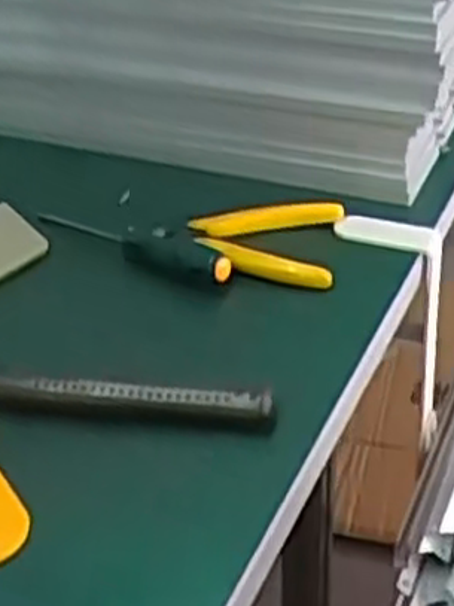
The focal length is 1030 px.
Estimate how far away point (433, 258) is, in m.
0.638
